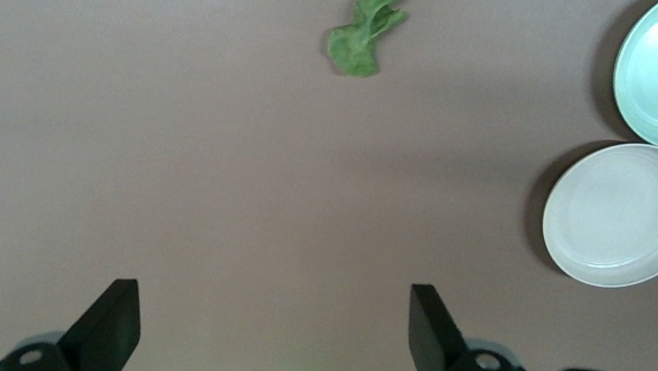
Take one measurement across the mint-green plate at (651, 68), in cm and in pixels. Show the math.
True span: about 15.4 cm
Opposite edges: (646, 12), (646, 140)
Apparent span = 140 - 12 = 128 px
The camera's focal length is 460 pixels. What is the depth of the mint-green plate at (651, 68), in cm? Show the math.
Depth = focal length * true span / apparent span = 460 * 15.4 / 128 = 55.3 cm
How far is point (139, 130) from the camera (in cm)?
59.9
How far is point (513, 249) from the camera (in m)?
0.624
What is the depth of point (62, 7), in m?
0.563
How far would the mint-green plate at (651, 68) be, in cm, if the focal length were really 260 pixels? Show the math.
Depth = focal length * true span / apparent span = 260 * 15.4 / 128 = 31.3 cm
